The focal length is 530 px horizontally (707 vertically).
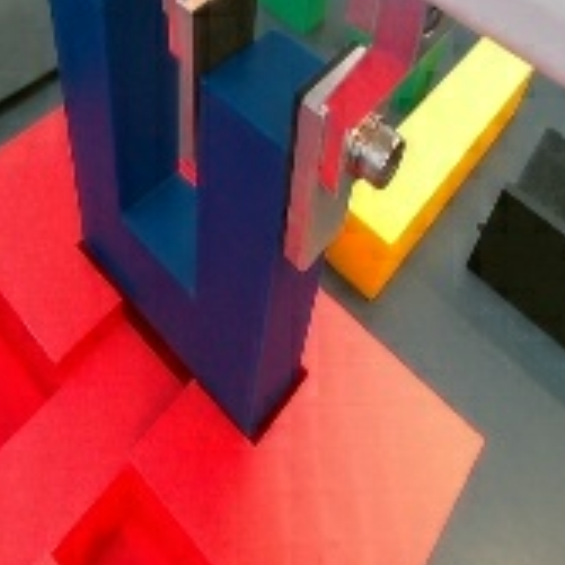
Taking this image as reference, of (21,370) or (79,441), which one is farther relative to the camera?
(21,370)

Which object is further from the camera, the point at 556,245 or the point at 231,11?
the point at 556,245

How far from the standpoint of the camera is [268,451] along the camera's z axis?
0.634ft

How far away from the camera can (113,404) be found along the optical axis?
0.200 meters

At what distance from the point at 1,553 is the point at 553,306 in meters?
0.286

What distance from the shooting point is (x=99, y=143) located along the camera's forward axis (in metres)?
0.186

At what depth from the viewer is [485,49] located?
39.1cm

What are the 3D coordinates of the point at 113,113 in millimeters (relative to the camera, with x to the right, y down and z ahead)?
(-57, -43, 173)

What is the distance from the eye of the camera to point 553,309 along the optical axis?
1.011 ft

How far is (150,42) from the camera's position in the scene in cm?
17.2

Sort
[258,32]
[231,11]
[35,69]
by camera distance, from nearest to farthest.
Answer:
[231,11] < [35,69] < [258,32]

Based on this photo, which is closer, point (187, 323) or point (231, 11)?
point (231, 11)

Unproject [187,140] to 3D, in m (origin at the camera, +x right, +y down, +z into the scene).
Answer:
(-0.027, -0.030, 0.149)

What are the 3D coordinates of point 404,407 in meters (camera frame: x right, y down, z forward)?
(0.047, 0.037, 0.212)

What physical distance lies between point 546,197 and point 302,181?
28.4cm

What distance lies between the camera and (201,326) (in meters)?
0.186

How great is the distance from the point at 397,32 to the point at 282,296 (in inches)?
2.90

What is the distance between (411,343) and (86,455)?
18.1 cm

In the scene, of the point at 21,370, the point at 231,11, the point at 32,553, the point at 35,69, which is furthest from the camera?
the point at 35,69

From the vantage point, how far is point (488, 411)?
285 mm

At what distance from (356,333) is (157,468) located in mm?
93

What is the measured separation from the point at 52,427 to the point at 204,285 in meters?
0.074

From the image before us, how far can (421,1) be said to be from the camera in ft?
0.321
